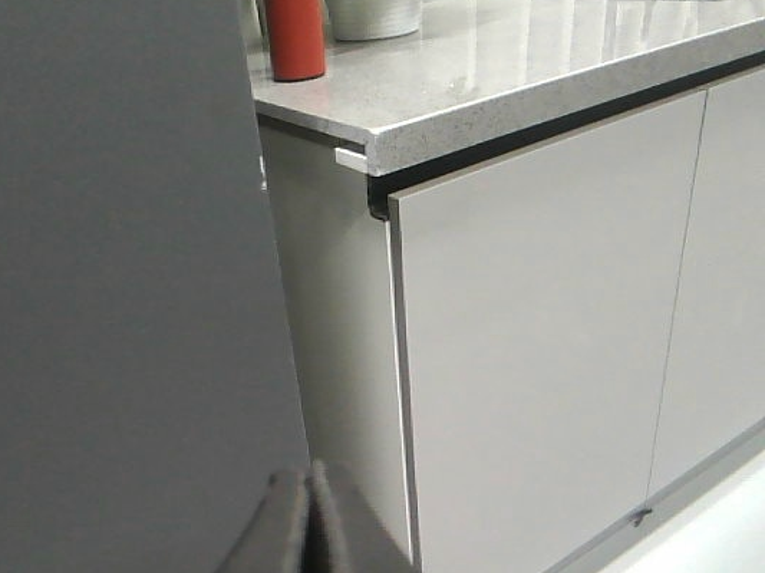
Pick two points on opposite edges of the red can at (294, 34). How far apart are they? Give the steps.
Actual size ≈ 6.5 cm
Opposite edges: (269, 36), (321, 32)
Size in the image = sqrt((321 - 269)^2 + (36 - 32)^2) = 52 px
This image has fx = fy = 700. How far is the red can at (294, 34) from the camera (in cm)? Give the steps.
Distance from the camera = focal length * actual size / size in the image = 700 * 6.5 / 52 = 87.5 cm
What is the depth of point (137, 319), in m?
0.504
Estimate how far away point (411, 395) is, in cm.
77.7
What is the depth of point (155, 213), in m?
0.486
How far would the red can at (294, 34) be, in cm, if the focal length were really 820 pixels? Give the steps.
Distance from the camera = focal length * actual size / size in the image = 820 * 6.5 / 52 = 102.5 cm
